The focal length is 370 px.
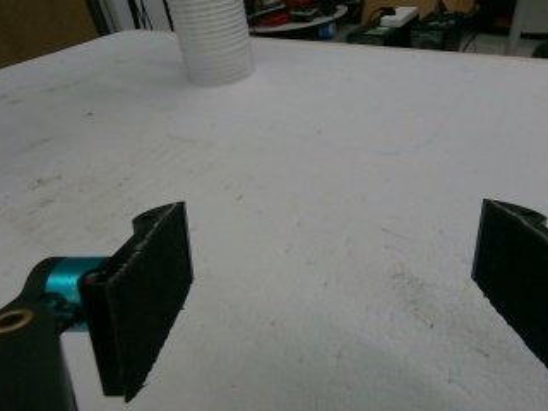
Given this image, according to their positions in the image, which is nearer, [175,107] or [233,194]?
[233,194]

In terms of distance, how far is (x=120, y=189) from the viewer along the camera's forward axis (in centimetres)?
24.4

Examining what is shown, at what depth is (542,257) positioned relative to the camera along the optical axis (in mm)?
71

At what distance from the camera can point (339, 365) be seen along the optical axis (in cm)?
13.1

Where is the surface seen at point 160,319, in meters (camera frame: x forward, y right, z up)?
(0.082, -0.025, -0.025)

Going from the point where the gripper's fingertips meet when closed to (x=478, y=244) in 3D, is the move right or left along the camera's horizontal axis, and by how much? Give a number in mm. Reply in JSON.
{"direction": "right", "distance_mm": 39}

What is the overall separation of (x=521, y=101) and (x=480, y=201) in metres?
0.13

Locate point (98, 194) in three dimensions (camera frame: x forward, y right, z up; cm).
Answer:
(24.2, -11.1, 0.7)

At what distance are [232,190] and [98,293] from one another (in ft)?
0.53

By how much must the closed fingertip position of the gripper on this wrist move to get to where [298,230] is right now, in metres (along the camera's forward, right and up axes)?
(0.077, -0.002, -0.006)

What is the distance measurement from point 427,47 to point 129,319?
5.749 ft

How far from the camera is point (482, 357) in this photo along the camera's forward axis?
125 millimetres

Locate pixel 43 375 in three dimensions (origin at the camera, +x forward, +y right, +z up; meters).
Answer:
(0.048, -0.029, -0.022)

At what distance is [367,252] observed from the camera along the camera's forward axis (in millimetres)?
170

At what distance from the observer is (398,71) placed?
1.120ft

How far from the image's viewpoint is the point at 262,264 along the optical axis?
0.17 meters

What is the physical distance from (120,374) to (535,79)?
351mm

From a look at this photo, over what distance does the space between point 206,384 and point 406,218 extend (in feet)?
0.39

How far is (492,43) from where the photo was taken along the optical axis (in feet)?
5.93

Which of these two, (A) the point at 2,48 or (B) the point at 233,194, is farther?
(A) the point at 2,48

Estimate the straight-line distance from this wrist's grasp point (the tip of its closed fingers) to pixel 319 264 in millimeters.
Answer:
61

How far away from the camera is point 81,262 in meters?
0.08

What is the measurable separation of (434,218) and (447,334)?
6.5 centimetres

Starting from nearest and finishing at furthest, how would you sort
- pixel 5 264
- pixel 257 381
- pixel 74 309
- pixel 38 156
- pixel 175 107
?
1. pixel 74 309
2. pixel 257 381
3. pixel 5 264
4. pixel 38 156
5. pixel 175 107

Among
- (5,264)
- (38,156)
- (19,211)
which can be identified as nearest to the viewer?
(5,264)

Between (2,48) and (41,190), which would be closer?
(41,190)

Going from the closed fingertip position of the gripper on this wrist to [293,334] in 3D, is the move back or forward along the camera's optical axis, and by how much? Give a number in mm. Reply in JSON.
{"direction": "forward", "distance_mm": 31}
